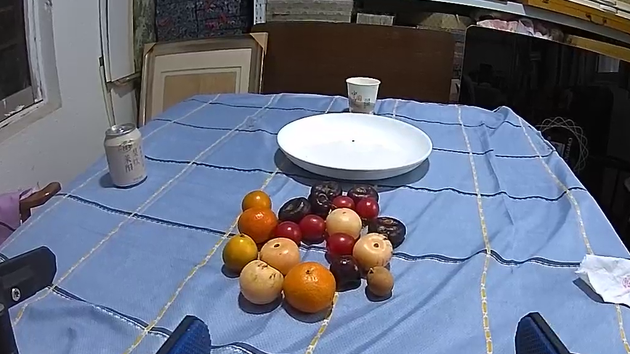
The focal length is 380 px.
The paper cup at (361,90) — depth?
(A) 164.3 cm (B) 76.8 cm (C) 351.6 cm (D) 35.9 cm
(B)
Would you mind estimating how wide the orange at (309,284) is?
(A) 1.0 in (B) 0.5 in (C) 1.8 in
(C)
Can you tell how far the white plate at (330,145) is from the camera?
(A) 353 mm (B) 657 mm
(B)
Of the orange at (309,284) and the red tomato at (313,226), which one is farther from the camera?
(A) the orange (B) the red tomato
(B)
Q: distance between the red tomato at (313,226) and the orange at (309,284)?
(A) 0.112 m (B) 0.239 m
(A)
